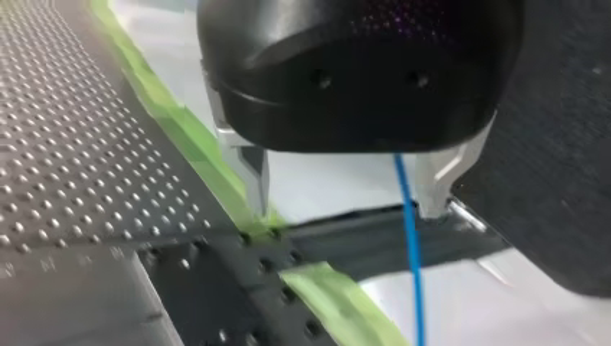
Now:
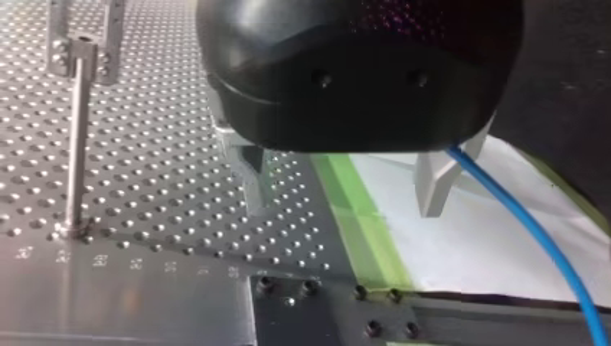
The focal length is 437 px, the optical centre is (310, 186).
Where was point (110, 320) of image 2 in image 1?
[1, 332]
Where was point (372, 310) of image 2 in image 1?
[259, 251]
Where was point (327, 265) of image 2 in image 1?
[207, 222]
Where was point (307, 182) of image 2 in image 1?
[162, 149]
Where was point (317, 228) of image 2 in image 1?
[187, 192]
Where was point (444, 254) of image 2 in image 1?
[304, 189]
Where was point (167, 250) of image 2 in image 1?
[36, 247]
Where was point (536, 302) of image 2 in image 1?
[381, 210]
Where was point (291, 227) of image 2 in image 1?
[160, 195]
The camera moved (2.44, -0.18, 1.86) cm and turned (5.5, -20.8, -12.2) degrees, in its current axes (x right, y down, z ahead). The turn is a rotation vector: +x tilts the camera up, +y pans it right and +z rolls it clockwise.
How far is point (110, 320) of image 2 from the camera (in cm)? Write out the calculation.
In image 1: (1, 332)
Lens distortion: small
Without the rotation = (1, 332) rotated by (-5.5, 20.8, 12.2) degrees = (168, 307)
Parallax in x = 168 - 110 = 58 px
Pixels from centre = 168 - 310 = -142 px
Depth = (focal length * move right - pixels from centre * move ahead) / parallax = (437 * 2.44 - (-142) * 1.86) / 58 = (1066.28 - (-264.12)) / 58 = 1330.4 / 58 = 22.9 cm
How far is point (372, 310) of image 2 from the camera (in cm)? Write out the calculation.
In image 1: (259, 251)
Lens distortion: small
Without the rotation = (259, 251) rotated by (-5.5, 20.8, 12.2) degrees = (402, 301)
Parallax in x = 402 - 372 = 30 px
Pixels from centre = 402 - 310 = 92 px
Depth = (focal length * move right - pixels from centre * move ahead) / parallax = (437 * 2.44 - 92 * 1.86) / 30 = (1066.28 - 171.12) / 30 = 895.16 / 30 = 29.8 cm
